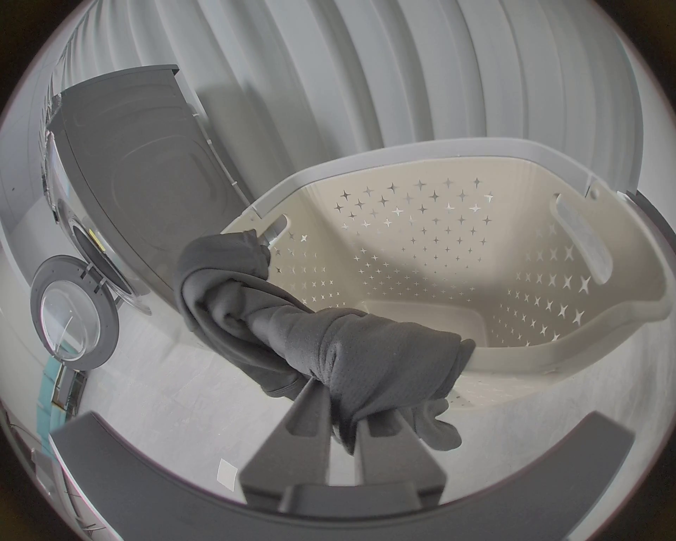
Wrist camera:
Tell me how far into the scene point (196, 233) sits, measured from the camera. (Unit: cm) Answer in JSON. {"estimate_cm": 38.6}
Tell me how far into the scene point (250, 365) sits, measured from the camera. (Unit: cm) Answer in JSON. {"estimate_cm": 15.3}
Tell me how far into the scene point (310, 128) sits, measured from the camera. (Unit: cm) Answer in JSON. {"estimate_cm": 55.7}
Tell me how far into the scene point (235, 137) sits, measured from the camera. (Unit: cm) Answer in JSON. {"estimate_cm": 53.7}
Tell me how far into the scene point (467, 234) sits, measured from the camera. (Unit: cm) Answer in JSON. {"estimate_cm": 25.3}
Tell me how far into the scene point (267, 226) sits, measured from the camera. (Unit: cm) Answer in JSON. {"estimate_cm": 25.9}
